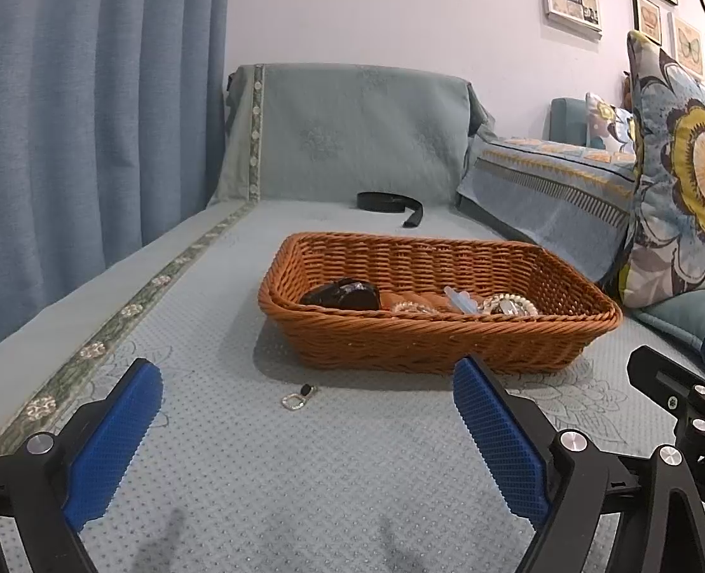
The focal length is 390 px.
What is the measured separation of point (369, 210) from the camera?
1.016m

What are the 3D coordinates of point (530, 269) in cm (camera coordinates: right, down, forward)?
(20.2, -1.6, 41.1)

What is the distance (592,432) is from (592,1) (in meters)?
1.788

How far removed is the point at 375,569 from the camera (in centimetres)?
14.3

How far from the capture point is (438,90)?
1132 millimetres

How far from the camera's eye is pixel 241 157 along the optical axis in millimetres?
1106

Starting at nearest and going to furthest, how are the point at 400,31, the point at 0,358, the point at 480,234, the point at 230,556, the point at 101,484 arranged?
the point at 101,484
the point at 230,556
the point at 0,358
the point at 480,234
the point at 400,31

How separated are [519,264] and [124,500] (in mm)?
426

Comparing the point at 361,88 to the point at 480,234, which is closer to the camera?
the point at 480,234

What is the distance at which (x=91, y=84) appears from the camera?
18.64 inches

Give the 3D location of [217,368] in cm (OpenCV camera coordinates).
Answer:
(-10.2, 6.4, 28.2)

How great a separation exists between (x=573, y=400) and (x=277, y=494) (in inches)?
8.84

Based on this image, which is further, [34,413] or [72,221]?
[72,221]

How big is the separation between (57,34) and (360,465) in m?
0.686

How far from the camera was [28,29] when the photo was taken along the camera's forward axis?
28.4cm

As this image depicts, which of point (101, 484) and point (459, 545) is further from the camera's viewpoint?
point (459, 545)

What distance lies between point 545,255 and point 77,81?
70.4 cm

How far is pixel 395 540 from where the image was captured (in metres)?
0.159

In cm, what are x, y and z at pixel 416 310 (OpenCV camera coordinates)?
(5.6, 2.1, 33.7)

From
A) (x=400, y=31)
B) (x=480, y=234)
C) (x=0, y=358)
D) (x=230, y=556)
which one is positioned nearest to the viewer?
(x=230, y=556)

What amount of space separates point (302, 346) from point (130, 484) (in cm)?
15.4

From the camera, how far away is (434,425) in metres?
0.240

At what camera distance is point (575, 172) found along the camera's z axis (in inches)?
24.97
